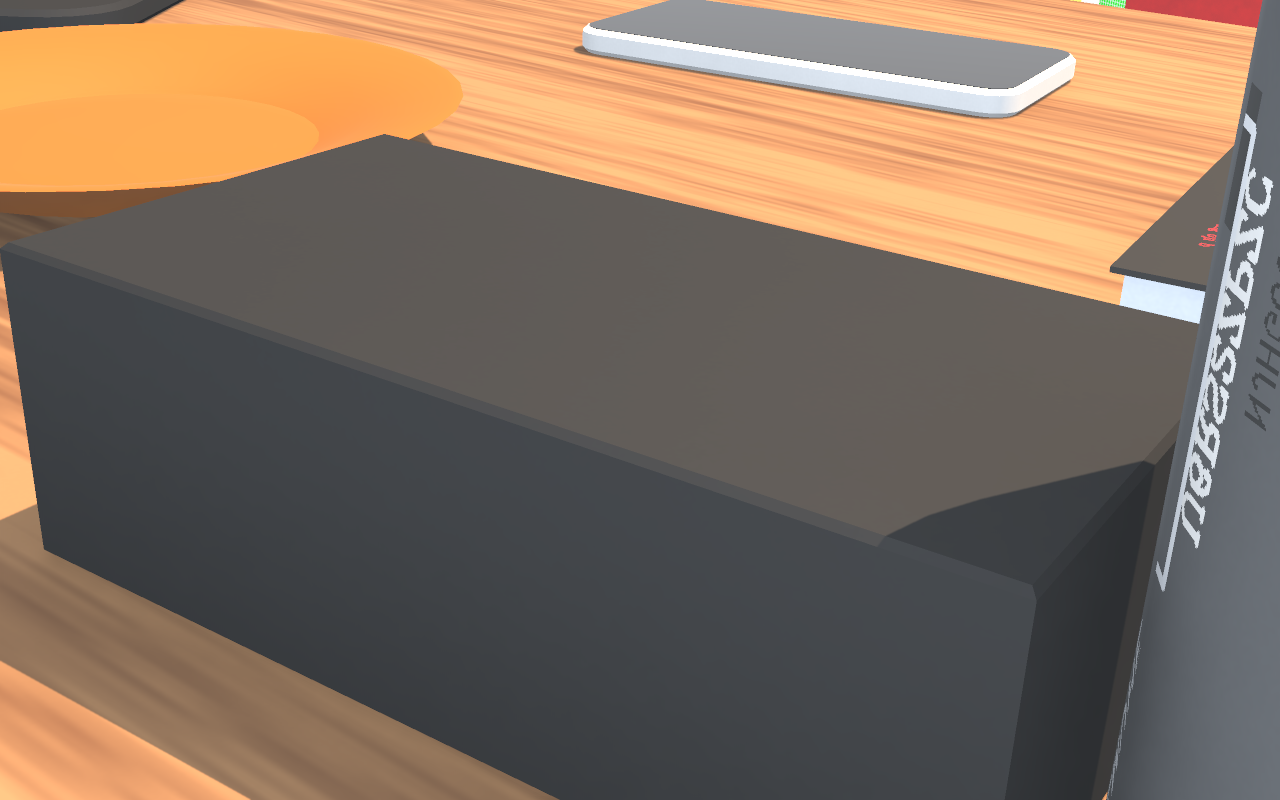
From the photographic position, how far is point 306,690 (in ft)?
0.600

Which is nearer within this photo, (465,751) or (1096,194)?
(465,751)

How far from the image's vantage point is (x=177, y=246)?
19.1 cm

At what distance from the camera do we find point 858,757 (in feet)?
0.458

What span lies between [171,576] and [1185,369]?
12.2 centimetres

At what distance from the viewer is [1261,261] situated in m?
0.112

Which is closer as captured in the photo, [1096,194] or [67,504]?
[67,504]

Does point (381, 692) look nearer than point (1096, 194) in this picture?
Yes

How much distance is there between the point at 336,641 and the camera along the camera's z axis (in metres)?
0.178

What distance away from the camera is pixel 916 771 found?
5.37 inches

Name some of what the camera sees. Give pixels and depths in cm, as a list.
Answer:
- phone (836, 55): 47.4 cm

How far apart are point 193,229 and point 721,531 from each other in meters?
0.092

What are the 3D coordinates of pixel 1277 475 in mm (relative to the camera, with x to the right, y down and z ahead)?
(45, 5, 111)

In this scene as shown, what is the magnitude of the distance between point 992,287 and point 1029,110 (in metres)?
0.284

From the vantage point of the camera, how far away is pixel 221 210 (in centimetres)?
20.5

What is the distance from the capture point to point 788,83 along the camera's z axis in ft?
1.543

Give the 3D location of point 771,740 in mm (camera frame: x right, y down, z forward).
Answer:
(12, 32, 145)

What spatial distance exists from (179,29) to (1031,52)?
0.258 m
